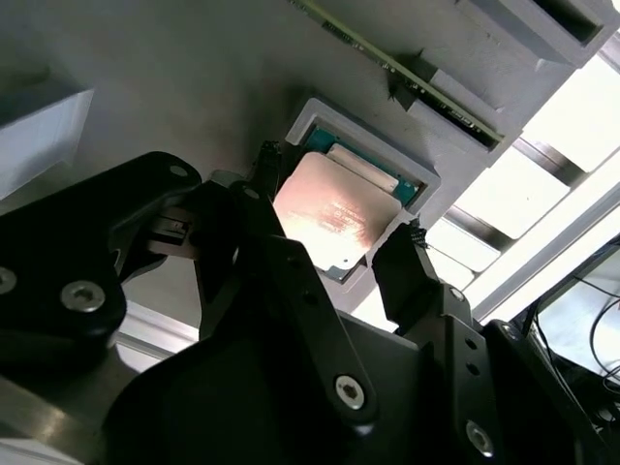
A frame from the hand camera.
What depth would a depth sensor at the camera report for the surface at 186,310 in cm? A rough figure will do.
19 cm or so.
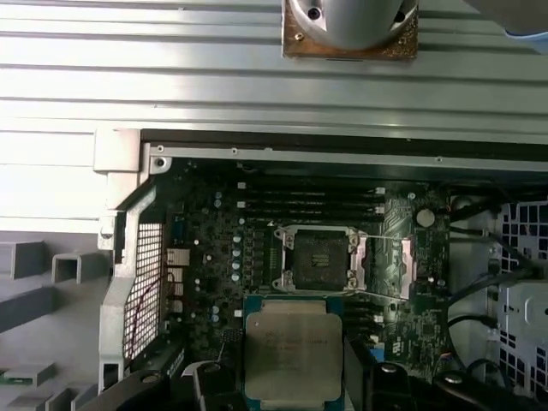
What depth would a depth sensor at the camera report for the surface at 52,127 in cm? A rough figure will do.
40 cm or so.
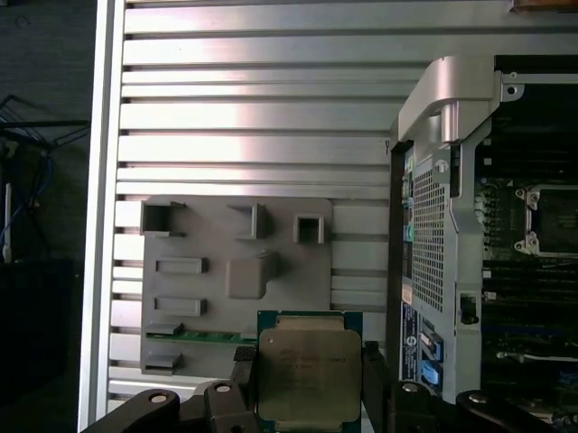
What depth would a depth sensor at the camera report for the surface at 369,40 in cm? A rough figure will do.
41 cm or so.
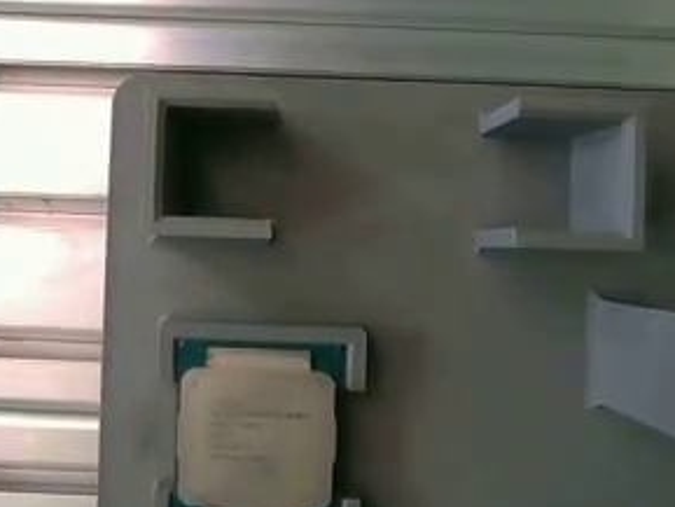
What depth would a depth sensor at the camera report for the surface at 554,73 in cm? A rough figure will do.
28 cm or so.
